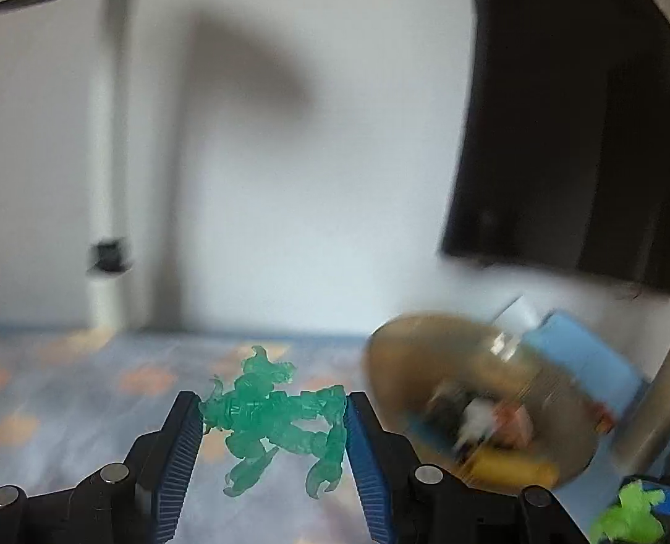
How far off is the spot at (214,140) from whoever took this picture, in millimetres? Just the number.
375

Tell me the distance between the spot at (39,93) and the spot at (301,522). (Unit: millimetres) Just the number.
491

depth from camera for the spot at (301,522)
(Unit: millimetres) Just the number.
241

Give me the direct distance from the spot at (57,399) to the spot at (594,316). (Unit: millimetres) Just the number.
936

